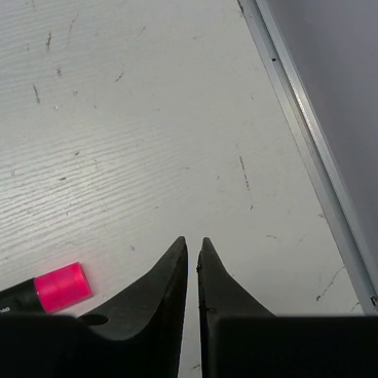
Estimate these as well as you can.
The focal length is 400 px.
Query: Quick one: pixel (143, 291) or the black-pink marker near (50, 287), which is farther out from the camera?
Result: The black-pink marker near (50, 287).
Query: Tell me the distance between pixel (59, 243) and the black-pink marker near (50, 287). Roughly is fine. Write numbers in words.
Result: Three centimetres.
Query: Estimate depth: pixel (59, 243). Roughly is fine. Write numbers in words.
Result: Thirty centimetres.
